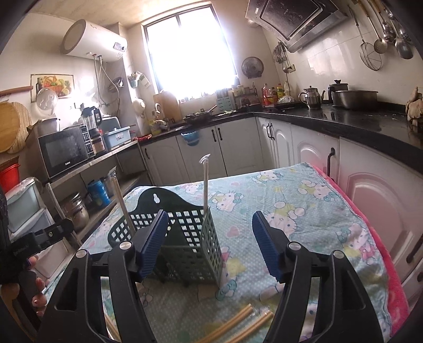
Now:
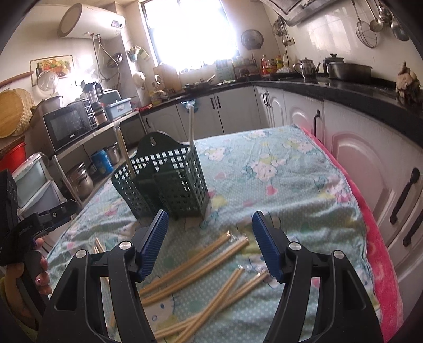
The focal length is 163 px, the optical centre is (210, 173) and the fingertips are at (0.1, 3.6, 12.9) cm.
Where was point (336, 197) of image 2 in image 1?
[361, 253]
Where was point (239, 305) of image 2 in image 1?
out of view
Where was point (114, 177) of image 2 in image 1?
[110, 236]
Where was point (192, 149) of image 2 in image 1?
[206, 215]
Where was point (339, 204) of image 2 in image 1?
[365, 262]
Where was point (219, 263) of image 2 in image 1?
[242, 338]
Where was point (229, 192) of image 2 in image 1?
[245, 255]
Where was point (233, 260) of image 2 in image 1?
[257, 334]
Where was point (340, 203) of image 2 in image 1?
[366, 260]
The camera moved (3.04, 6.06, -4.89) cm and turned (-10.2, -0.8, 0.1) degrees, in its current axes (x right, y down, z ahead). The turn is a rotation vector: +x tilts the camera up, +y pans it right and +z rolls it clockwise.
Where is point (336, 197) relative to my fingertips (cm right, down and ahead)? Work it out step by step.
In image 1: (361, 253)
Lens distortion: too large to triangulate
Estimated depth ≈ 21.9 cm
Right of the camera ≈ 22.1 cm
Down from the camera ≈ 4.2 cm
Offset = (right, down, depth) − fingertips = (22.1, 4.2, 21.9) − (0.1, 3.6, 12.9) = (22.0, 0.6, 9.0) cm
Is that point where the fingertips would close? no
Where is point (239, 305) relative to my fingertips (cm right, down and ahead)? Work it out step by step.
In image 1: out of view, so can't triangulate
Estimated depth ≈ 14.5 cm
Right of the camera ≈ 3.5 cm
Down from the camera ≈ 15.8 cm
Offset = (right, down, depth) − fingertips = (3.5, 15.8, 14.5) − (0.1, 3.6, 12.9) = (3.4, 12.2, 1.6) cm
Is that point where the fingertips would close? no
